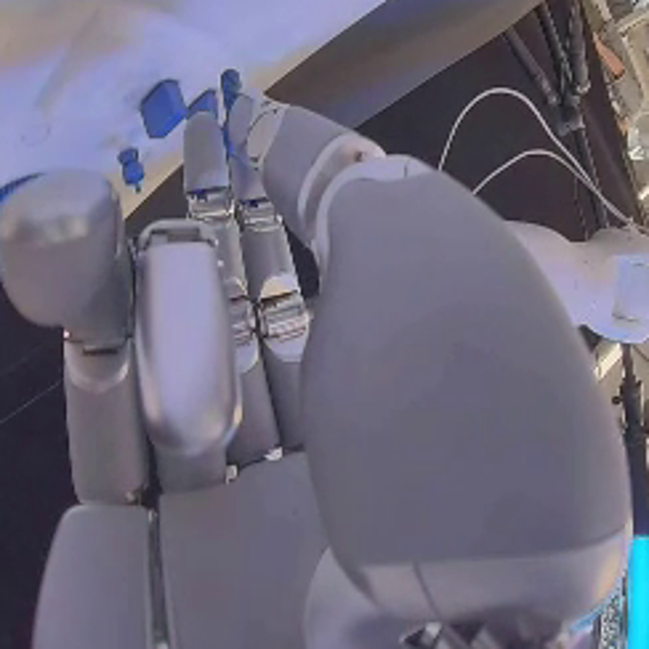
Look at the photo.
Between pixel <602, 134> and pixel <623, 97>, the one that comes first in depth is pixel <602, 134>.
Straight-line distance, pixel <623, 97> to pixel <81, 86>: 307 centimetres.
Given pixel <62, 57> and pixel <81, 86>, the farther one from the lens is pixel <81, 86>.
Of pixel <605, 144> and pixel <578, 38>, the more distant from the viewpoint is pixel <605, 144>.
The distance of pixel <602, 134> from pixel <605, 144> is about 4 centimetres.
The real-world distance between pixel <578, 38> and pixel <62, 57> is approximately 72 centimetres.
